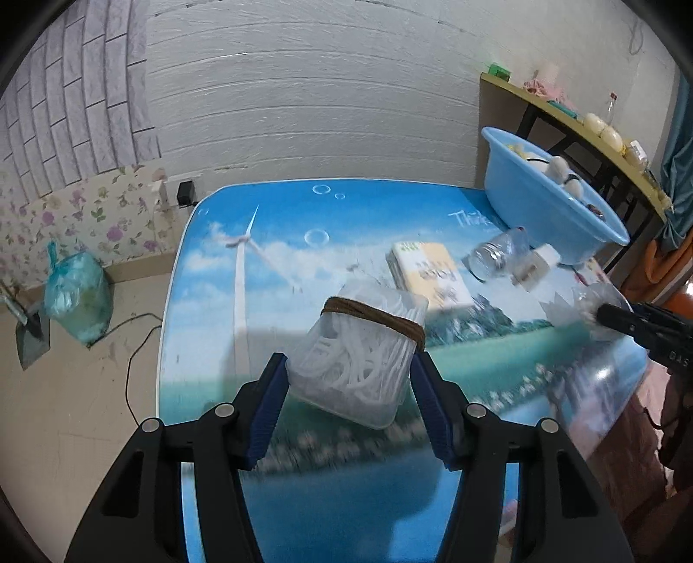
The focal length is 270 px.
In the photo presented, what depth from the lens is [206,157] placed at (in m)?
0.560

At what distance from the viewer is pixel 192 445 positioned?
0.054 m

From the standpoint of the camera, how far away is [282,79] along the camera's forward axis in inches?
18.17

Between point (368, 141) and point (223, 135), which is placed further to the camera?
point (368, 141)

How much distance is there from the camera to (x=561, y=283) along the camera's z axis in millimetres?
244

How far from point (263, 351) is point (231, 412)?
0.085 m

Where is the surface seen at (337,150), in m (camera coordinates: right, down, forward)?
(-0.030, -0.388, 0.668)

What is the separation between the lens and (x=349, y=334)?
0.112 meters

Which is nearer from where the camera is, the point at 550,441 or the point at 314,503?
the point at 550,441

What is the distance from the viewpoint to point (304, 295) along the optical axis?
7.21 inches

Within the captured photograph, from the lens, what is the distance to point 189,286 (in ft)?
0.571

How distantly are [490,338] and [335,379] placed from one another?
0.451ft

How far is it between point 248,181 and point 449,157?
0.647 meters

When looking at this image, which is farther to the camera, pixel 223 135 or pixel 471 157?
pixel 471 157

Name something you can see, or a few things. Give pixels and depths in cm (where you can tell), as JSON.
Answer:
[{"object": "table", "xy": [208, 303], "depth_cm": 16.8}, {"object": "brown band", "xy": [377, 318]}]

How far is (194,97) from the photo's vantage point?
0.418m

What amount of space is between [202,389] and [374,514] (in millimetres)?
119

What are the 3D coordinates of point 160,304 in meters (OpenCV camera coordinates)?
(-0.630, 0.050, 0.729)
